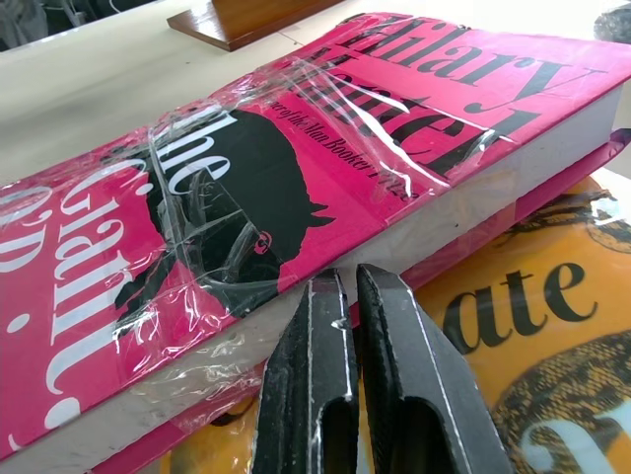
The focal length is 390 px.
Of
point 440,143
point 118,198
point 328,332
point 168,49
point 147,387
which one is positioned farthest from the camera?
point 168,49

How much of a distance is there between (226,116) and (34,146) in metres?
0.218

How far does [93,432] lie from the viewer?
88 mm

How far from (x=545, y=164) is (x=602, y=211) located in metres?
0.039

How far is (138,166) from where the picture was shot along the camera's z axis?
157 millimetres

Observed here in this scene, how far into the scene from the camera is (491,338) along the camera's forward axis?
11.2 cm

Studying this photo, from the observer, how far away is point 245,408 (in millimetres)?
117

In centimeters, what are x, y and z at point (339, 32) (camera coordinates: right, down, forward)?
(1.6, -10.9, 20.7)

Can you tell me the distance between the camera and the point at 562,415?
92 mm

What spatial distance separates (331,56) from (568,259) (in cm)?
13.2

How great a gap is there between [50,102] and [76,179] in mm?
253

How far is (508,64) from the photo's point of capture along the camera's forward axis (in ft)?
0.437

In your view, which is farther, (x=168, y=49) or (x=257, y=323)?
(x=168, y=49)

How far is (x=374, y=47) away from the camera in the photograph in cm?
17.8

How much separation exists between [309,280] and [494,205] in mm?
60

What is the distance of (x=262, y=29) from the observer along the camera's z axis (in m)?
0.334

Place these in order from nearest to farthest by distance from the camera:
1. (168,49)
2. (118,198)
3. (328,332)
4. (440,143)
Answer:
(328,332) → (440,143) → (118,198) → (168,49)

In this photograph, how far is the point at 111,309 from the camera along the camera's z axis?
0.337ft

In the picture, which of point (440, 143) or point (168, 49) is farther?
point (168, 49)

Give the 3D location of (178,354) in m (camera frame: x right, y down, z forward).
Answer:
(-0.030, 0.027, 0.088)

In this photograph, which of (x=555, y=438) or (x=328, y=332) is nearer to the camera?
(x=328, y=332)

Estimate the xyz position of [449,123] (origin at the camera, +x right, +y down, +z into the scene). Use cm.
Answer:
(4.2, -3.4, 11.6)

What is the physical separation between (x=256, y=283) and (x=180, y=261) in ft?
0.089
